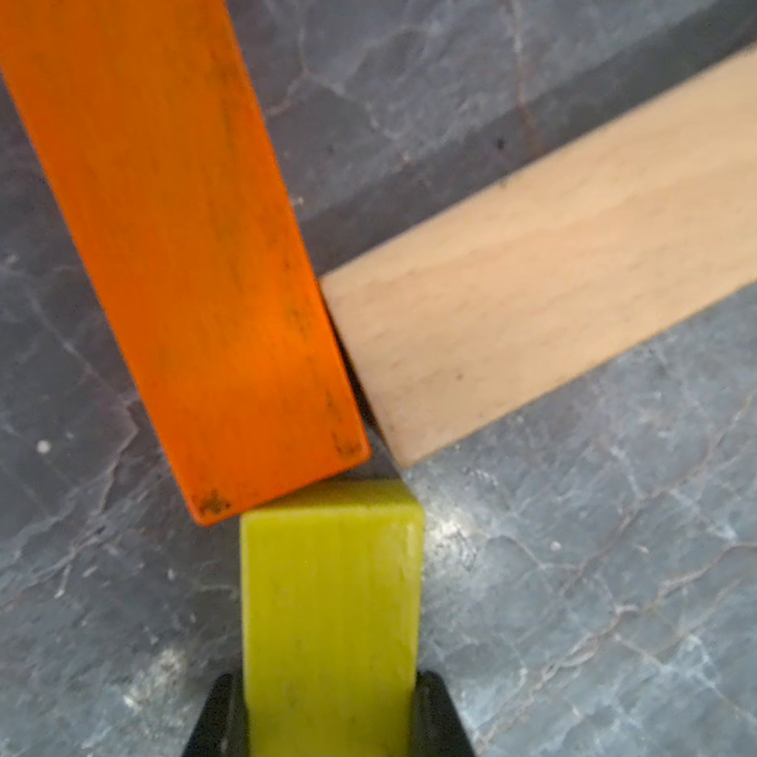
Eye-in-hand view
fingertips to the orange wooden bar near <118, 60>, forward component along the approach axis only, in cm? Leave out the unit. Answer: 1.2
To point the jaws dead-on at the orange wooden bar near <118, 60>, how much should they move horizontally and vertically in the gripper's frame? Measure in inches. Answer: left: 1.0, up: 3.8
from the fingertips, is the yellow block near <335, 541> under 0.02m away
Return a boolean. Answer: false
